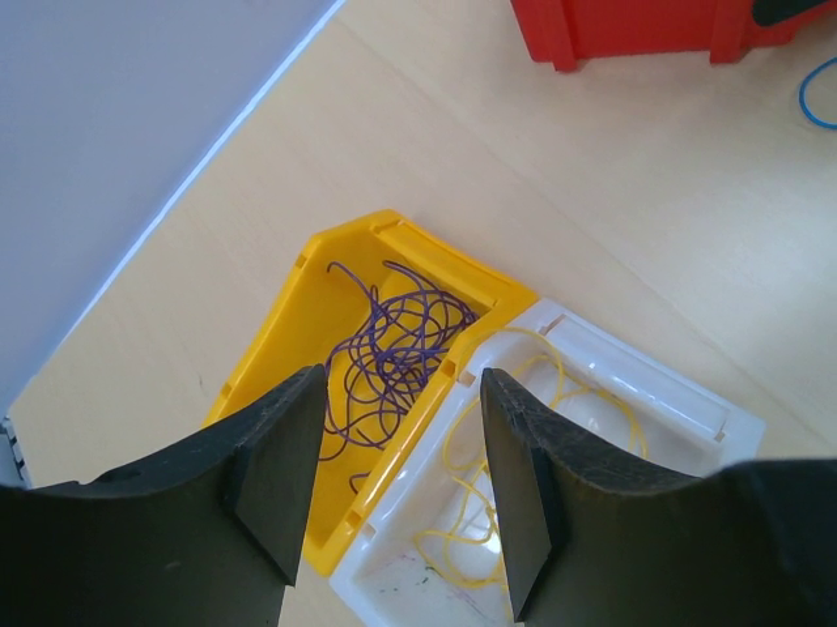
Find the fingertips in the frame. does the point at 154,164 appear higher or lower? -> Higher.
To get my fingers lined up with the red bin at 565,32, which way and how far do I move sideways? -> 9.0 cm right.
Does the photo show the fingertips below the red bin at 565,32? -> Yes.
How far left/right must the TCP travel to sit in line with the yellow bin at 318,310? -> 5.8 cm left.
